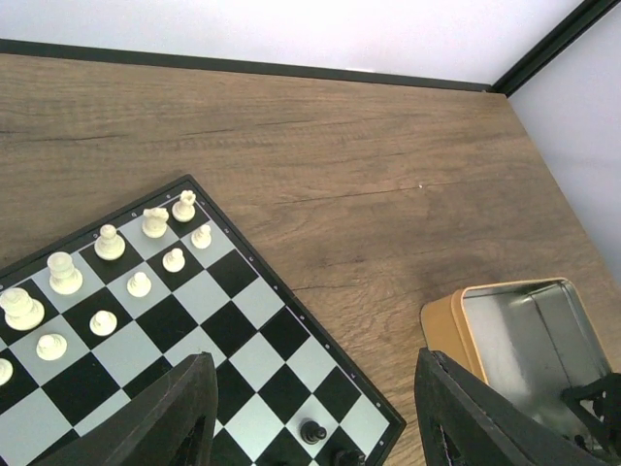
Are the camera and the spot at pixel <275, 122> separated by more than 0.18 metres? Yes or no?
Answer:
Yes.
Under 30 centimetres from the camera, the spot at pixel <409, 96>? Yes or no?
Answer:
No.
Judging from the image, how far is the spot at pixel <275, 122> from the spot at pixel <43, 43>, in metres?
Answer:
Around 0.234 metres.
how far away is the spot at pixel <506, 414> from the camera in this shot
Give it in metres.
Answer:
Around 0.061 metres.
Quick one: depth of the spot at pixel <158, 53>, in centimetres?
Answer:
Around 41.8 centimetres.
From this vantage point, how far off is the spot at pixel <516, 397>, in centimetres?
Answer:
Around 39.4 centimetres.
